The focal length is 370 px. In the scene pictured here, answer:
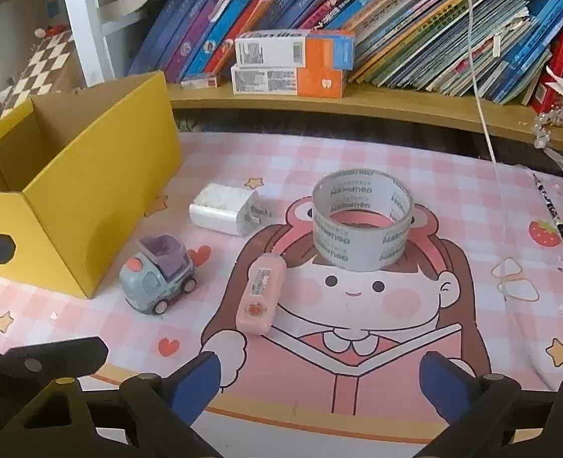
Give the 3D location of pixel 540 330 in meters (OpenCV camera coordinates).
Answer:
(0.199, 0.074, 0.232)

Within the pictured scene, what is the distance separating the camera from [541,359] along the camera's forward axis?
214 millimetres

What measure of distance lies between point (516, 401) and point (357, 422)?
0.519 ft

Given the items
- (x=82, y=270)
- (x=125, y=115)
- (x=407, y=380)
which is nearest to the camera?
(x=407, y=380)

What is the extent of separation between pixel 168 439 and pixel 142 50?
60.4 centimetres

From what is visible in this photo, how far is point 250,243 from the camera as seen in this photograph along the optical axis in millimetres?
326

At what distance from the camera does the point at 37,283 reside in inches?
12.02

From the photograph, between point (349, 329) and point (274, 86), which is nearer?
point (349, 329)

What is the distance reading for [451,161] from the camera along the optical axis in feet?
1.324

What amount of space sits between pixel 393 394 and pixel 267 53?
39.8 centimetres

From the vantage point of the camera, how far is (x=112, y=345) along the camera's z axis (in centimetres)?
26.0

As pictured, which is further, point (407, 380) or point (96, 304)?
point (96, 304)

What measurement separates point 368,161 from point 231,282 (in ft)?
0.696

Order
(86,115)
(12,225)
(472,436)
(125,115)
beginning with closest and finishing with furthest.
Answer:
1. (472,436)
2. (12,225)
3. (125,115)
4. (86,115)

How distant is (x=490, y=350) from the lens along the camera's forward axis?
0.227 metres

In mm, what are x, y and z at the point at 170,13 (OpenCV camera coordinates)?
(-170, -321, 475)

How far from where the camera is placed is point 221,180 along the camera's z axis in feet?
1.322

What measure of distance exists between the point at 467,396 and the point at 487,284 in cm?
22.2

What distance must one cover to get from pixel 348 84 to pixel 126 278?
0.378 meters

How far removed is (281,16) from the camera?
1.469 ft

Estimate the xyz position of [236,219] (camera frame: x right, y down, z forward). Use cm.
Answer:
(-3.8, -0.9, 31.8)

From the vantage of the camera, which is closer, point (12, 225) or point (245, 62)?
point (12, 225)

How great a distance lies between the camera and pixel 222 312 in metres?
0.276
